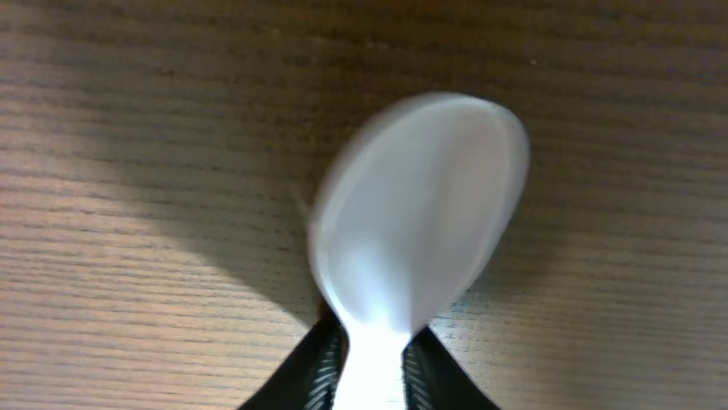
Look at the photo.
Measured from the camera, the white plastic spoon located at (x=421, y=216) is 2.8 inches away.
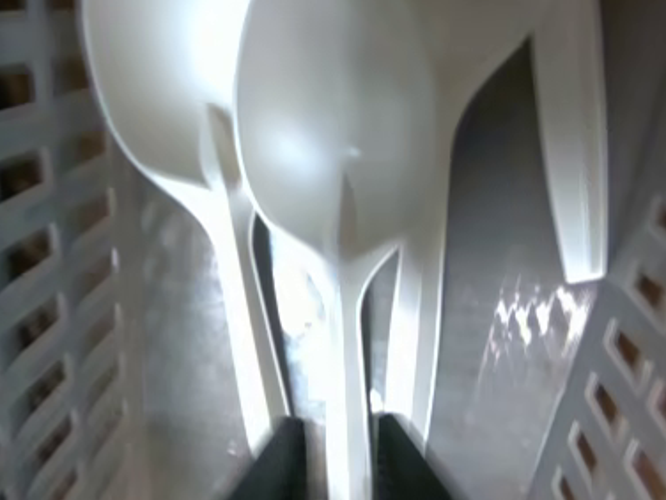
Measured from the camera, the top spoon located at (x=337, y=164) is 3.8 inches away.
